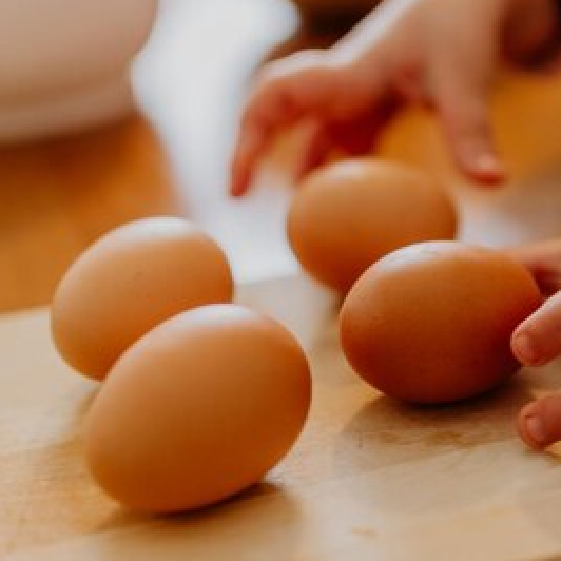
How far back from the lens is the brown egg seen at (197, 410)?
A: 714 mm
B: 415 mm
B
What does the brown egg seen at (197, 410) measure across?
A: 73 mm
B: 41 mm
B
